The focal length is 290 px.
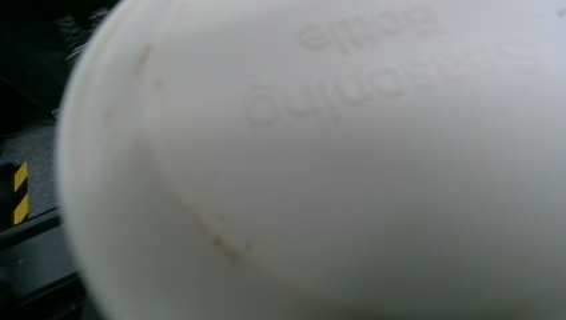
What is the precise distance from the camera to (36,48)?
179.6 centimetres

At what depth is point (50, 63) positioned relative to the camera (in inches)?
73.64

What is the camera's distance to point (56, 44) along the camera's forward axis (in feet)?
6.907

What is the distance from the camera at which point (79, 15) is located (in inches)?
92.97

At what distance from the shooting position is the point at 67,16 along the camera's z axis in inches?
91.79

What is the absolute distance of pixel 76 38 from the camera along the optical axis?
2.299m

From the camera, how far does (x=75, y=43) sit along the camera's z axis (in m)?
2.268
